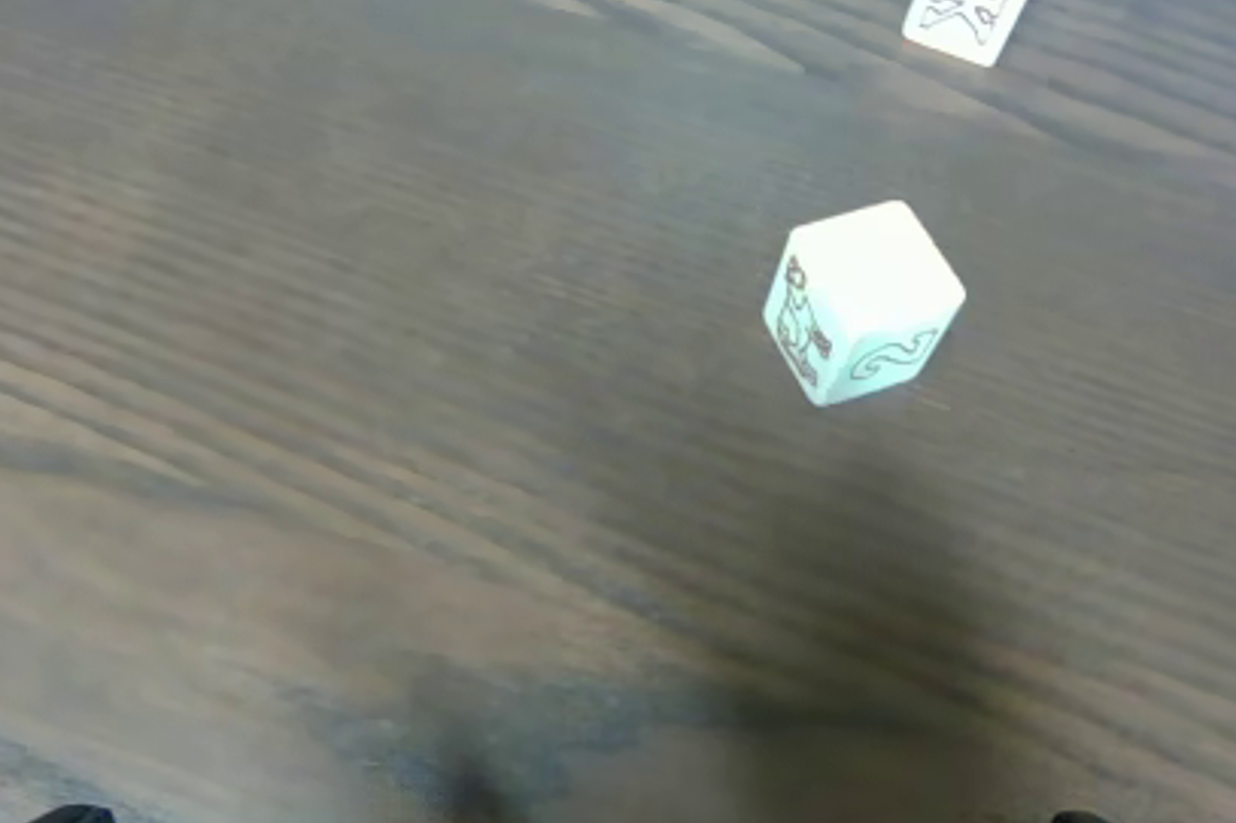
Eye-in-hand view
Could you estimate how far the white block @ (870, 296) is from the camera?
208 millimetres, roughly.

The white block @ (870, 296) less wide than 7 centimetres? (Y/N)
Y

